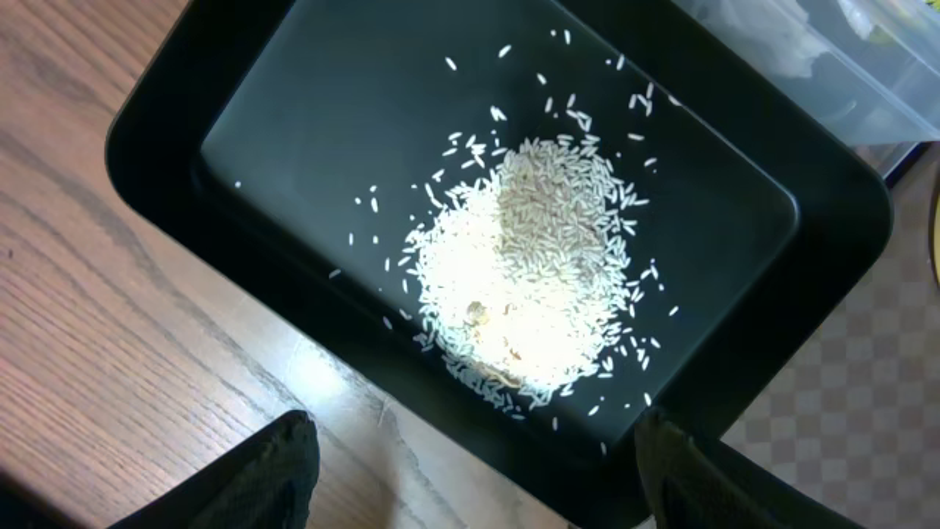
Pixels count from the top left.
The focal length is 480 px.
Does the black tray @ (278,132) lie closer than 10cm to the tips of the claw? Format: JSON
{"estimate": false}

